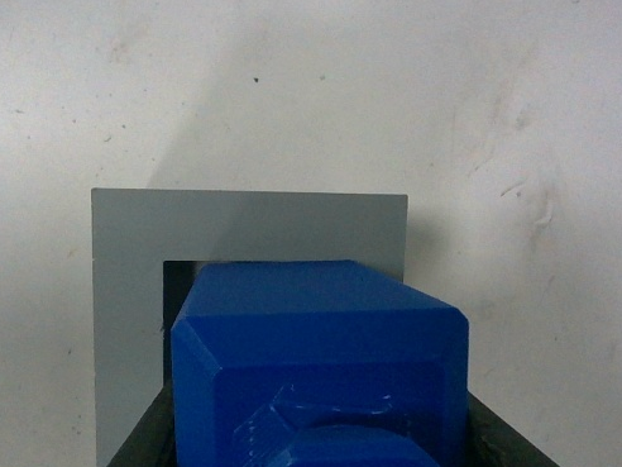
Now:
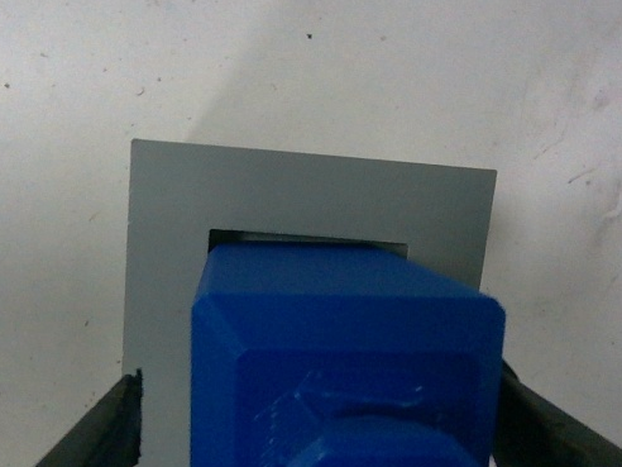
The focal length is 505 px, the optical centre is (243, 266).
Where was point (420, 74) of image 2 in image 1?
[358, 107]
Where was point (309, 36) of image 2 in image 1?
[255, 79]
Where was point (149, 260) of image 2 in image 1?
[114, 291]
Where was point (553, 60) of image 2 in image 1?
[476, 88]
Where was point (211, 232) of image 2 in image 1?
[166, 263]
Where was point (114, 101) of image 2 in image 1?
[84, 148]
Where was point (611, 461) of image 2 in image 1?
on the gripper
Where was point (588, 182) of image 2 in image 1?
[519, 194]
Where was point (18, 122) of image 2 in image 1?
out of view
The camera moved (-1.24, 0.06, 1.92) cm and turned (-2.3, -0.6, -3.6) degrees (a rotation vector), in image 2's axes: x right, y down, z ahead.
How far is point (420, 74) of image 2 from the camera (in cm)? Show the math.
In image 1: (358, 107)
Lens distortion: small
Corrected for the turn = (358, 107) rotated by (2.3, 0.6, 3.6) degrees = (376, 92)
Parallax in x = 376 − 420 = -44 px
Pixels from centre = 376 − 243 = 133 px
Depth = (focal length × move right − pixels from centre × move ahead) / parallax = (505 × (-1.24) − 133 × 1.92) / (-44) = (-626.2 − 255.36) / (-44) = -881.56 / (-44) = 20.0 cm
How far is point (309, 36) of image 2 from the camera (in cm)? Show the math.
In image 1: (255, 79)
Lens distortion: small
Corrected for the turn = (255, 79) rotated by (2.3, 0.6, 3.6) degrees = (273, 57)
Parallax in x = 273 − 309 = -36 px
Pixels from centre = 273 − 243 = 30 px
Depth = (focal length × move right − pixels from centre × move ahead) / parallax = (505 × (-1.24) − 30 × 1.92) / (-36) = (-626.2 − 57.6) / (-36) = -683.8 / (-36) = 19.0 cm
